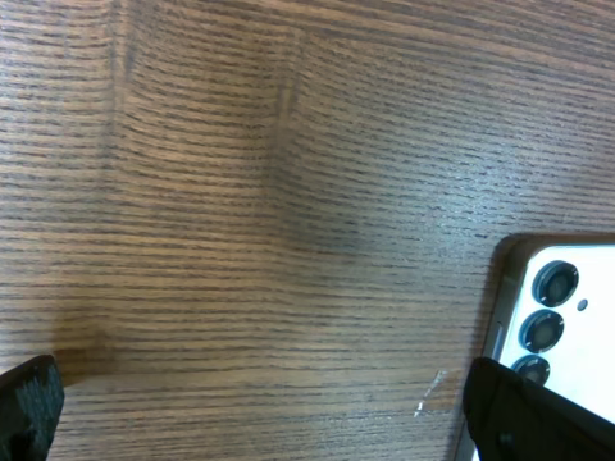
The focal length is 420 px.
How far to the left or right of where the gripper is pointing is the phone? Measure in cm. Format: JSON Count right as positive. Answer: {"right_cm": 10}
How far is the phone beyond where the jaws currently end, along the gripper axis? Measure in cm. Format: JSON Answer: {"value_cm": 4}
